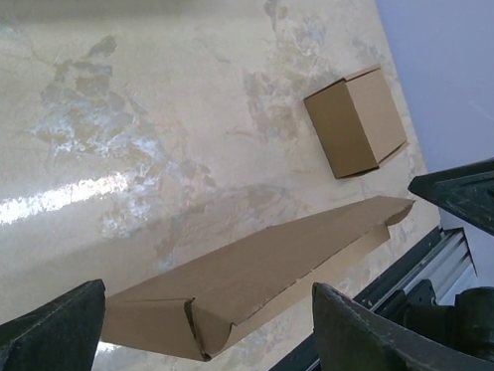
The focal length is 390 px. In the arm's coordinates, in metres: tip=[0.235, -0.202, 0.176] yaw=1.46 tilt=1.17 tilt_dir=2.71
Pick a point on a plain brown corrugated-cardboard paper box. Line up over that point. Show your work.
Plain brown corrugated-cardboard paper box: pixel (189, 312)
Spot straight below the gripper: (73, 301)
Gap right in the picture: about 0.019 m
Gap up in the picture: about -0.009 m
Picture right, in the arm's axes = (cos(yaw), sin(yaw)) = (cos(1.46), sin(1.46)) = (0.111, 0.994)
Picture up, in the arm's axes = (-sin(yaw), cos(yaw)) = (-0.994, 0.111)
Move = gap right * picture right + gap up * picture up = 0.019 * (0.111, 0.994) + (-0.009) * (-0.994, 0.111) = (0.011, 0.018) m
New position = tip + move = (0.235, -0.202) + (0.011, 0.018) = (0.246, -0.184) m
Length of the move = sqrt(0.011^2 + 0.018^2) = 0.021 m
Lined up before moving (within 0.02 m)? 0.021 >= 0.02, so no
